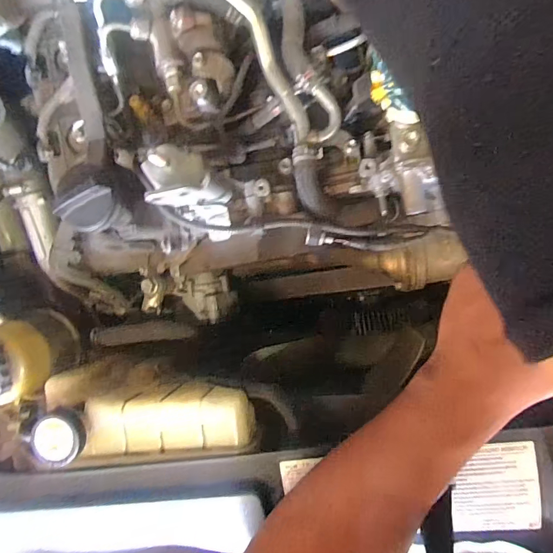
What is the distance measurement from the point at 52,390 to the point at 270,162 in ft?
1.11

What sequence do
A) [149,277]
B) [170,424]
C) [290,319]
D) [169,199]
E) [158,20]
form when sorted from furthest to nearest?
[290,319], [149,277], [158,20], [170,424], [169,199]

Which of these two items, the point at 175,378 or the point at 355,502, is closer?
the point at 355,502

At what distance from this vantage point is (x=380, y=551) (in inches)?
11.48

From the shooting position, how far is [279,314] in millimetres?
607

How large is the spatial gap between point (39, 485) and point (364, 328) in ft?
1.39

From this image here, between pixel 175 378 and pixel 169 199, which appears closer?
pixel 169 199

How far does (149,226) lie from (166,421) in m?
0.19

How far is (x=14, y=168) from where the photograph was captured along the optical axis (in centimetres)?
48.4

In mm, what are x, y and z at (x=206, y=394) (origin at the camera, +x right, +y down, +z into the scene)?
(-68, 115, 399)

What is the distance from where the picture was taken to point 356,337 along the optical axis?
588 millimetres

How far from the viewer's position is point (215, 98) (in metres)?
0.45

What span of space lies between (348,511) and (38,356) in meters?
0.34

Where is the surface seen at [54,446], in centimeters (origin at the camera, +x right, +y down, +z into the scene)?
(-20.1, 15.4, 37.1)

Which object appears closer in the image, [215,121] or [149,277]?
[215,121]

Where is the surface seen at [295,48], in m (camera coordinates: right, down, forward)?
(0.020, -0.239, 0.429)

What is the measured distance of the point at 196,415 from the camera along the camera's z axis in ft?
1.26

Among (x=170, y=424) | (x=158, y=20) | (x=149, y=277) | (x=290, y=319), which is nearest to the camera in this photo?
(x=170, y=424)

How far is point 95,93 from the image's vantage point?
441mm

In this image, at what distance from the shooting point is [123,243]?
17.20 inches

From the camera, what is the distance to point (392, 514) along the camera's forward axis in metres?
0.29

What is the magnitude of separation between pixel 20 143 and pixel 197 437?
45.9cm

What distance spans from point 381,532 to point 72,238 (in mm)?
399
